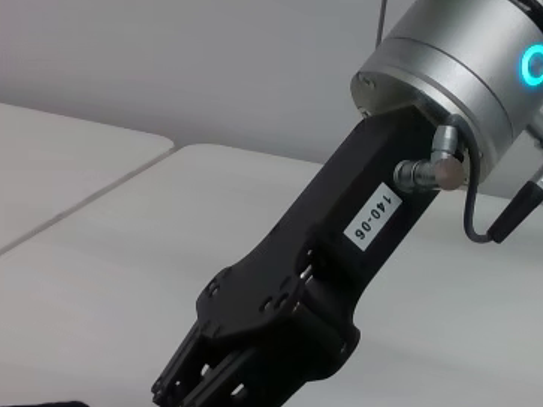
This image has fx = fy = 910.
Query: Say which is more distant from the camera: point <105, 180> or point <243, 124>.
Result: point <243, 124>
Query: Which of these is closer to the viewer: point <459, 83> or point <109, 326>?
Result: point <459, 83>
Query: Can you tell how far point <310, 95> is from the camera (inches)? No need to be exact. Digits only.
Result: 33
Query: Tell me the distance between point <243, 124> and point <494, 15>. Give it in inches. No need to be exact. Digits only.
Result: 21
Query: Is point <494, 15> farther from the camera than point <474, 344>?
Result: no
